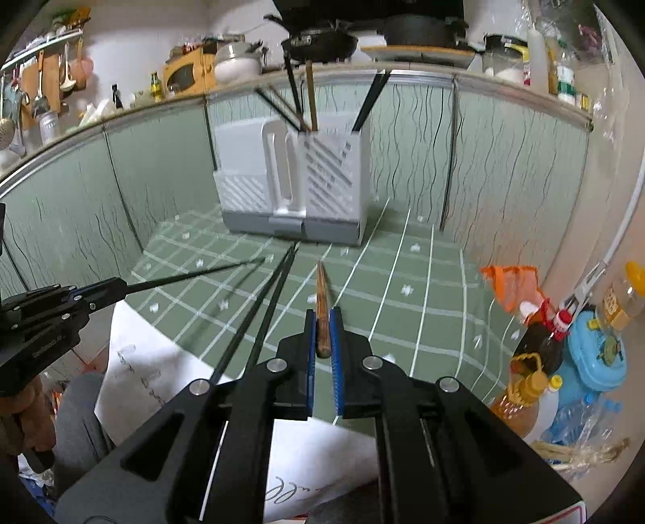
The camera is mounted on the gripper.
Does point column 448, row 291 appear deeper in the image than point column 243, row 251? Format: JSON
=> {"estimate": false}
Distance between point column 506, row 219 and point column 448, row 291 please
Measure in m. Format: JSON
=> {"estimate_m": 0.508}
Looking from the camera, how much further away is point column 364, row 70 than point column 413, row 265 in m? Format: JSON
=> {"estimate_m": 0.210}
Depth of point column 506, row 219 from the viewer in m? Format: JSON
=> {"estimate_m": 0.564}
farther from camera: point column 517, row 207 or point column 334, row 467? Format: JSON
=> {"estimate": "point column 517, row 207"}
